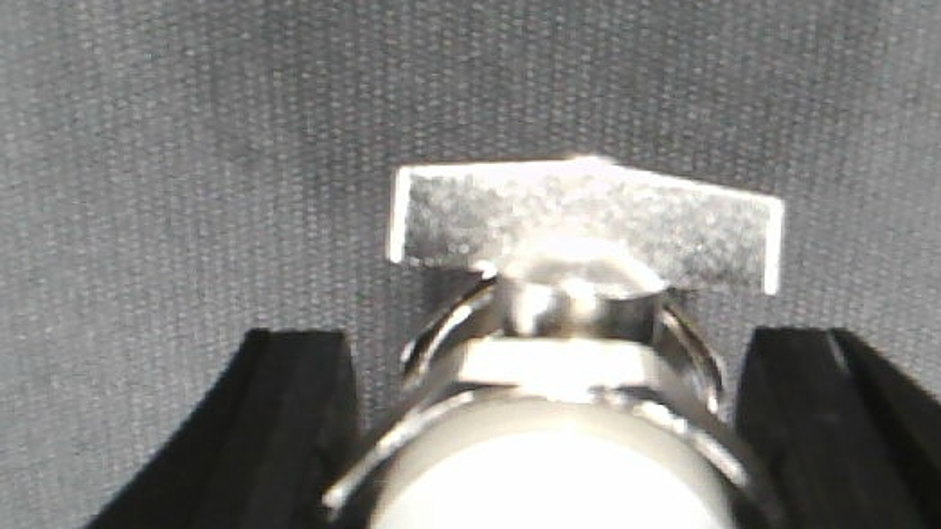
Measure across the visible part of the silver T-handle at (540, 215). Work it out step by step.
Actual size: about 5.0 cm
Opposite edges: (390, 202), (781, 236)
Size in the image = sqrt((781 - 390)^2 + (236 - 202)^2) = 392 px
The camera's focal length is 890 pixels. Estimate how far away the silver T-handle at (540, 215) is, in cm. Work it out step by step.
Depth = focal length * actual size / size in the image = 890 * 5.0 / 392 = 11.4 cm
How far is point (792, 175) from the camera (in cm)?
17.1
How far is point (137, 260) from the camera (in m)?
0.171
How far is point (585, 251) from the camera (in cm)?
11.2
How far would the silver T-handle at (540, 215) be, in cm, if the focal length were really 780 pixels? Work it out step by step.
Depth = focal length * actual size / size in the image = 780 * 5.0 / 392 = 9.9 cm
